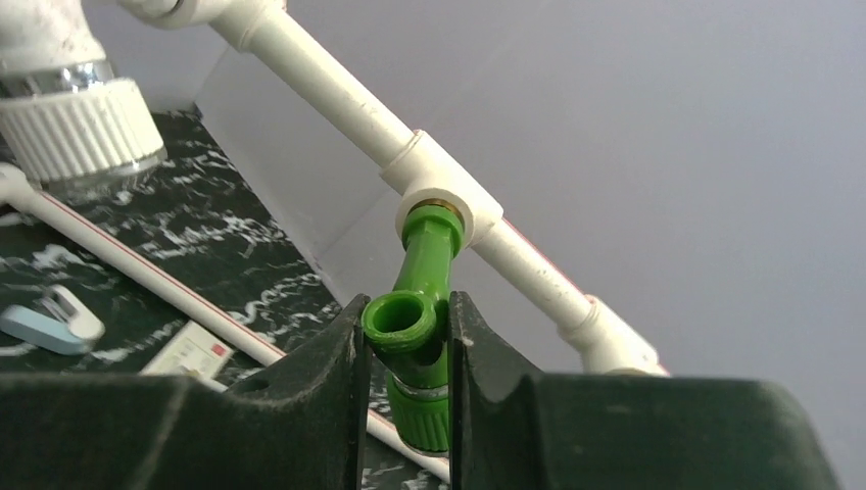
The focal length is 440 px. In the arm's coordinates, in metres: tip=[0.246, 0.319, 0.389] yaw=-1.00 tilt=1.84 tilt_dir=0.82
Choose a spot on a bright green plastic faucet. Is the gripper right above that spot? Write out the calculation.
Bright green plastic faucet: at (395, 327)
Where the gripper would land: below the picture
Gap right in the picture ≈ -0.014 m
Gap up in the picture ≈ -0.036 m (as if seen from straight overhead; perspective puts the point's pixel above the landing spot)
Picture right, in the arm's axes = (cos(yaw), sin(yaw)) = (cos(-1.00), sin(-1.00)) = (0.540, -0.841)
Picture up, in the arm's axes = (-sin(yaw), cos(yaw)) = (0.841, 0.540)
Move = gap right × picture right + gap up × picture up = -0.014 × (0.540, -0.841) + (-0.036) × (0.841, 0.540) = (-0.038, -0.008) m
Target = tip + move = (0.246, 0.319) + (-0.038, -0.008) = (0.208, 0.311) m
Distance to move = √((-0.038)² + (-0.008)²) = 0.039 m
Lined up (within 0.02 m)? 0.039 ≥ 0.02, so no
